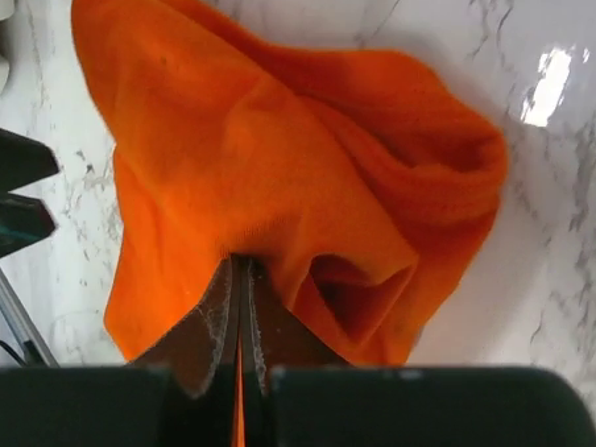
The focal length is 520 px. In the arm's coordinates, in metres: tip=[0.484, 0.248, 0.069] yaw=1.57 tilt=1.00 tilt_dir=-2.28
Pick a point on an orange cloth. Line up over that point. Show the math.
Orange cloth: pixel (336, 166)
Spot straight below the gripper: (370, 226)
Offset right in the image ≈ 0.015 m (as if seen from straight overhead; perspective puts the point's pixel left of the landing spot)
Offset up in the image ≈ 0.030 m
Image right, in the arm's axes = (cos(yaw), sin(yaw)) = (cos(1.57), sin(1.57)) = (0.001, 1.000)
Image up, in the arm's axes = (-sin(yaw), cos(yaw)) = (-1.000, 0.001)
Move = offset right × image right + offset up × image up = 0.015 × (0.001, 1.000) + 0.030 × (-1.000, 0.001) = (-0.030, 0.015) m
New position = tip + move = (0.484, 0.248) + (-0.030, 0.015) = (0.454, 0.263) m
Distance to move = √((-0.030)² + 0.015²) = 0.034 m
Lined up already (within 0.02 m)? 0.034 ≥ 0.02, so no
